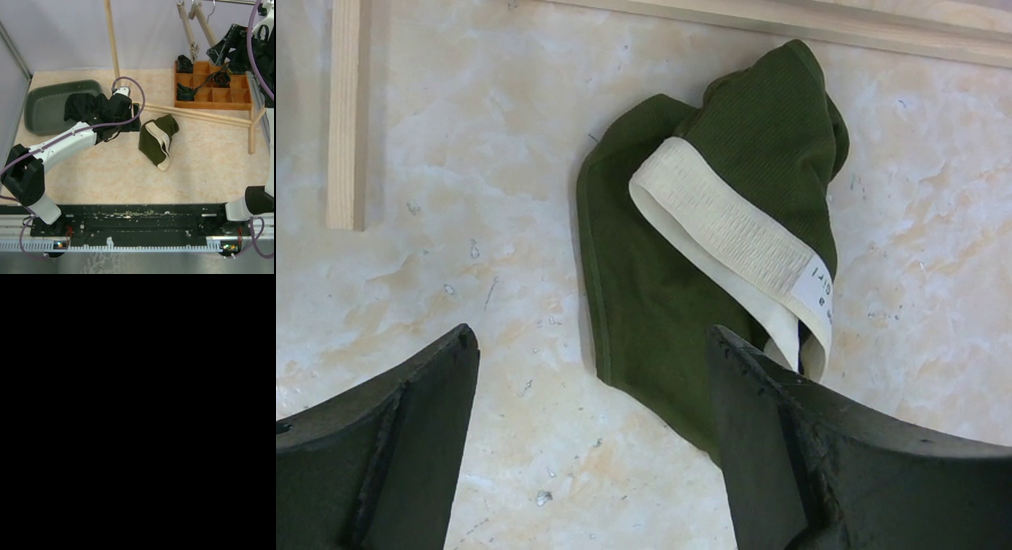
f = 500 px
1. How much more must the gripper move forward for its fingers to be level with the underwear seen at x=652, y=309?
8.6 centimeters.
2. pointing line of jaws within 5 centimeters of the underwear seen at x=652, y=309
No.
